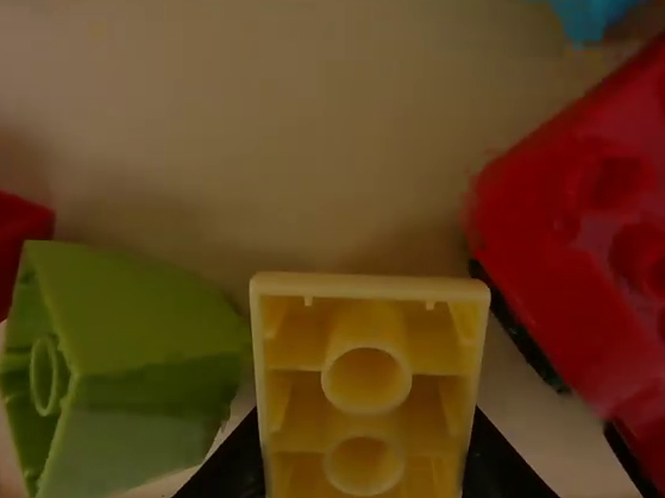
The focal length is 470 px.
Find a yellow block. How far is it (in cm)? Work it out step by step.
Pixel: (363, 417)
Opposite edges: (257, 403), (475, 403)
Size in the image = 475 − 257 = 218 px
True size ≈ 3.2 cm
Distance = focal length × true size / size in the image = 470 × 3.2 / 218 = 6.9 cm
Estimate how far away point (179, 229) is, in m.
0.09
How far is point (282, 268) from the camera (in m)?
0.09
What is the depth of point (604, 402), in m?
0.07
